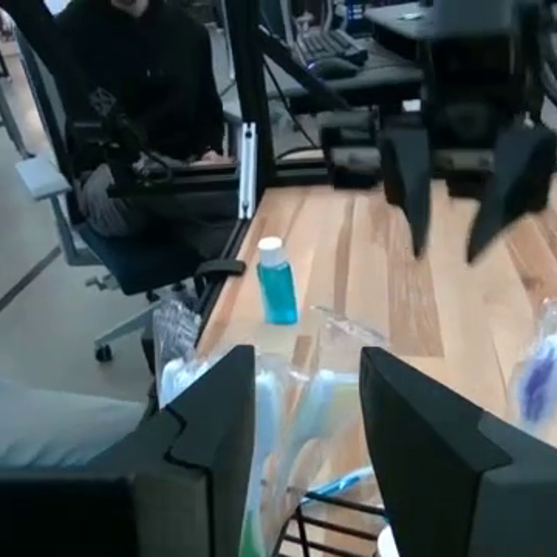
**How far from the tips of my gripper is the teal bottle at pixel (276, 290)?
Options: 218 mm | 124 mm | 385 mm**
385 mm

